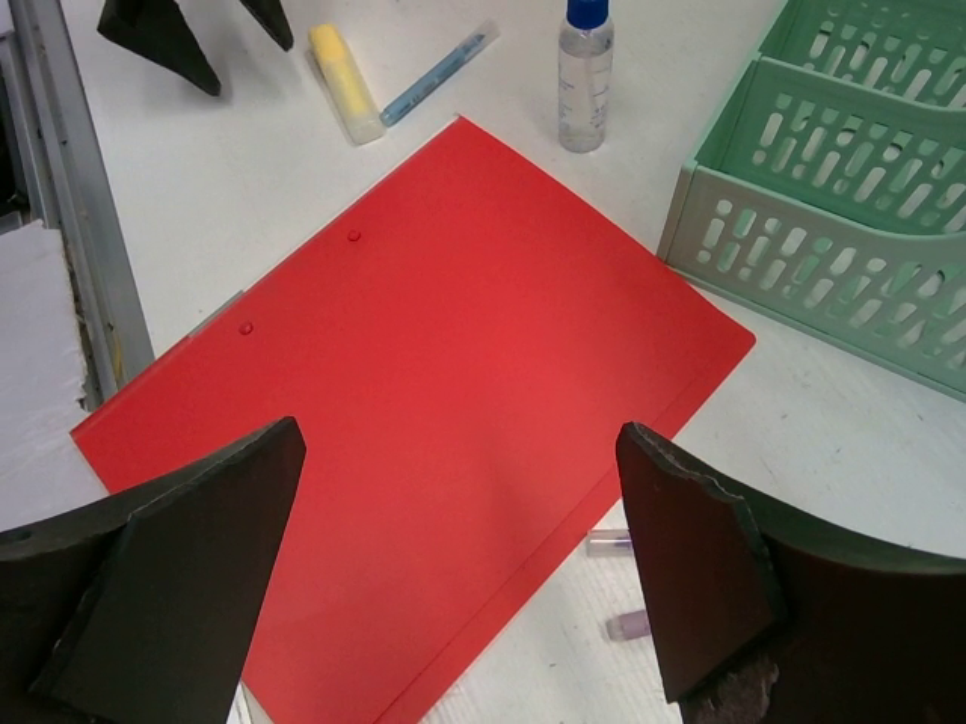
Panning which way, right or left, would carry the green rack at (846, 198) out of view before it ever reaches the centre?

Left.

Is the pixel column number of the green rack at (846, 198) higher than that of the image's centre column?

Yes.

